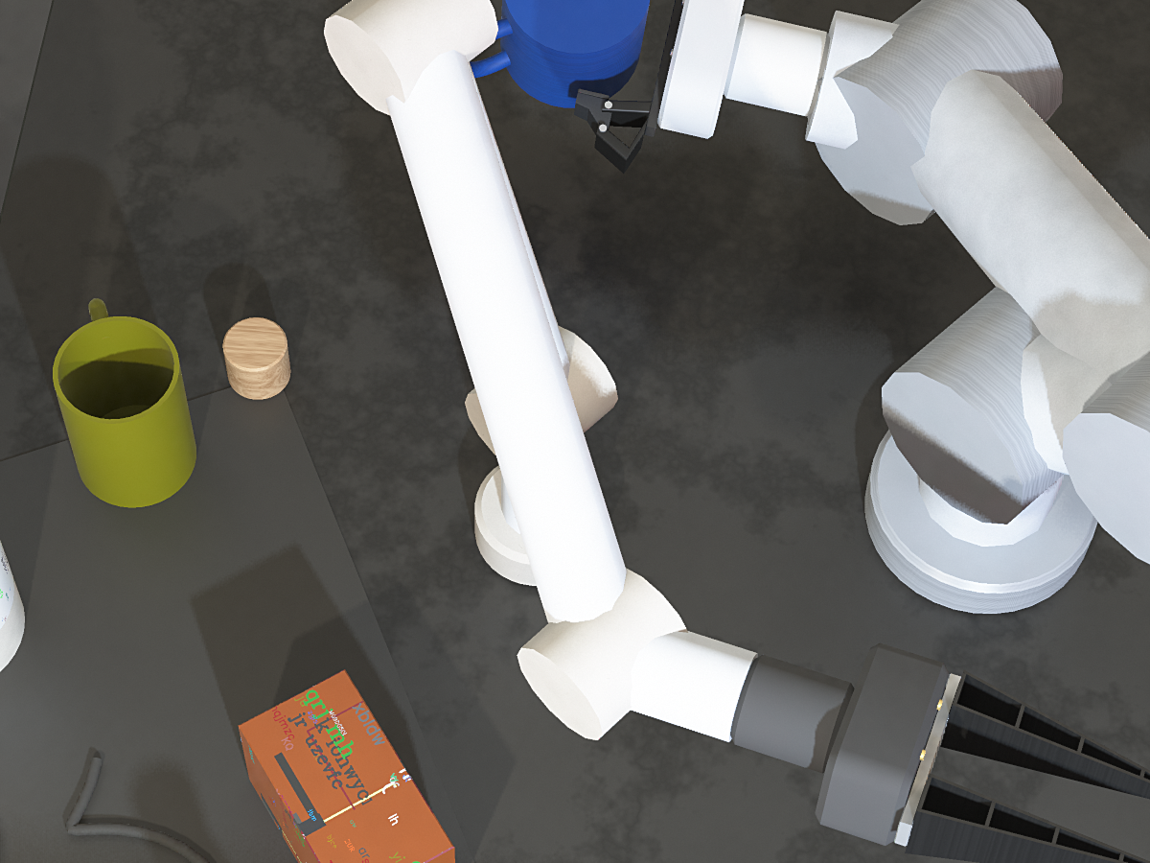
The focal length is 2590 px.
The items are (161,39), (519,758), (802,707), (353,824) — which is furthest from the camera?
(161,39)

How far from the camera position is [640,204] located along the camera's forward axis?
168.8cm

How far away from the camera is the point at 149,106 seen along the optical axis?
1.72m

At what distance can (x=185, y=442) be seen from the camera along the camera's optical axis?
154.5 cm

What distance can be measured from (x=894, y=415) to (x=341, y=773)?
1.201 feet

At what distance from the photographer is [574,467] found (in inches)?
48.55

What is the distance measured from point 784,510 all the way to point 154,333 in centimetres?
39.2

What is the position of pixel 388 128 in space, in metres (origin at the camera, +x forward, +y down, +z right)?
(1.713, -0.200, -0.123)

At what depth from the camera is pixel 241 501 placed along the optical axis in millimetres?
1568

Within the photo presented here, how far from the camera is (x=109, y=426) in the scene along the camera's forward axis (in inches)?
58.25

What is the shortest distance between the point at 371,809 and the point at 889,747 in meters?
0.33

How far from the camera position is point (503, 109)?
1723mm

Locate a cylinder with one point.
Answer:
(257, 358)

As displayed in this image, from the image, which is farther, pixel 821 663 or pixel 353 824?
pixel 821 663

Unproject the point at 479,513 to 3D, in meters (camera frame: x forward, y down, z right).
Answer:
(1.532, 0.048, -0.056)

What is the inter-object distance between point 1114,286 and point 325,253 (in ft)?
1.76

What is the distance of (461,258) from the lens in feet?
4.05

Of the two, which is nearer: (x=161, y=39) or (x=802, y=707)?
(x=802, y=707)
